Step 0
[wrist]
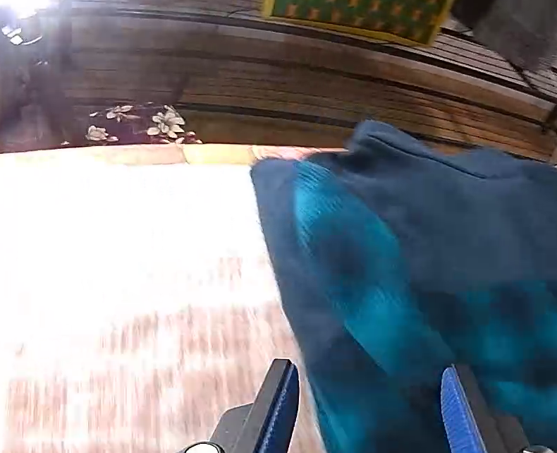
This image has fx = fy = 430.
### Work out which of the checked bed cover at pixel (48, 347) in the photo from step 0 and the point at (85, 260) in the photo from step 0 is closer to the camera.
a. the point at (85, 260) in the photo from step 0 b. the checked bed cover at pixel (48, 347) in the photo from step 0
b

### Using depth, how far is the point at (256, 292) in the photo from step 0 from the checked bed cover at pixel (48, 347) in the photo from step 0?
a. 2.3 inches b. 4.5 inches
b

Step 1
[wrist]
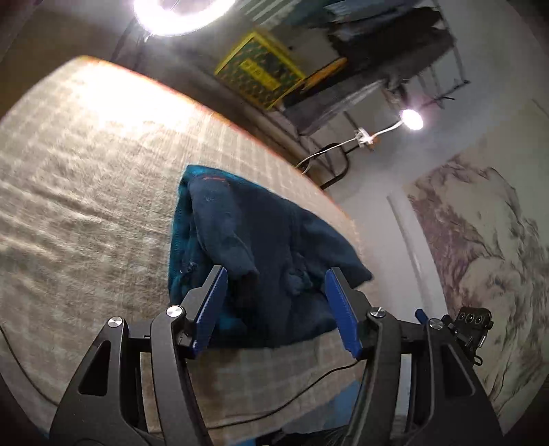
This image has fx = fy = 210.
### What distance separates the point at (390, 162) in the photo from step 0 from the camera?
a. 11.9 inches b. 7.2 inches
a

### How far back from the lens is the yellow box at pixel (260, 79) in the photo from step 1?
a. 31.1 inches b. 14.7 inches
a

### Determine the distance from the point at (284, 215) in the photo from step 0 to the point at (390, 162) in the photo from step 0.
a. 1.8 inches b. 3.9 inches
b

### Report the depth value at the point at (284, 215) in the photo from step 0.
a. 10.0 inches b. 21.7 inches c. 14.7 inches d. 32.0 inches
a

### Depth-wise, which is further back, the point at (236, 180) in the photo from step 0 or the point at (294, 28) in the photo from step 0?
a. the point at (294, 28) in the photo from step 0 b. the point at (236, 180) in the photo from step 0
a

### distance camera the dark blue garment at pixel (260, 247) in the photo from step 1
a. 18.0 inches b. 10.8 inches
b

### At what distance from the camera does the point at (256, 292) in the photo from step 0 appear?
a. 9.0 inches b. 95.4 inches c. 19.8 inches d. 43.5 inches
a

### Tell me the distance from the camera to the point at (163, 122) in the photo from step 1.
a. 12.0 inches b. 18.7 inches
a

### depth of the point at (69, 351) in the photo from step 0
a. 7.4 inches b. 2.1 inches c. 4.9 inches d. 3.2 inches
a

